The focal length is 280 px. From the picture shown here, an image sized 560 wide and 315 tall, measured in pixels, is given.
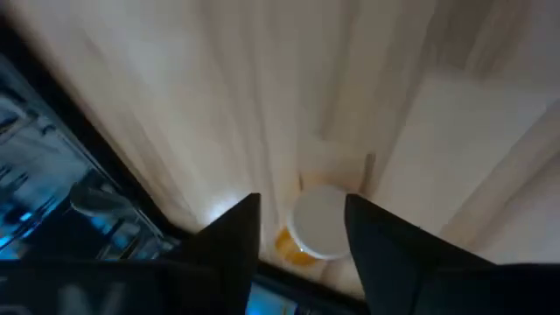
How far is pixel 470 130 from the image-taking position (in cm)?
11.3

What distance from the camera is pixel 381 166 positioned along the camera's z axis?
148 millimetres

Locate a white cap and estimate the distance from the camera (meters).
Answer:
(312, 229), 0.156 meters

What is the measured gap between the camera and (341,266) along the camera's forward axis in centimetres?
28.2

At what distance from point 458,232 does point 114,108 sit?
0.25m

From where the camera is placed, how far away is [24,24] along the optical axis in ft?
0.57

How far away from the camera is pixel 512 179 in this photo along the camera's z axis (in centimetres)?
12.3

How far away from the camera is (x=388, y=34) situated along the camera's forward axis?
0.10 meters

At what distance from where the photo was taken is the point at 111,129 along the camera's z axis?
0.24m

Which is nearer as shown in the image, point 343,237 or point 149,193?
point 343,237

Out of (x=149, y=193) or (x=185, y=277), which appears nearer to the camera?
(x=185, y=277)

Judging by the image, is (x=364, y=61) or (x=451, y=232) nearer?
(x=364, y=61)

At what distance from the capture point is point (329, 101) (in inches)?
5.07

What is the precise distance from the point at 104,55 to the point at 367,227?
17.5cm

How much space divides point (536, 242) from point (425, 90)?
0.373ft

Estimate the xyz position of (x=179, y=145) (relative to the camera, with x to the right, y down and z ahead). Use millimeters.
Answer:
(-78, -11, 215)

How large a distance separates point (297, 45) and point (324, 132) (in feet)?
0.16

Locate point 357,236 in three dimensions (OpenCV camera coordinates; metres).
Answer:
(0.025, 0.025, 0.093)
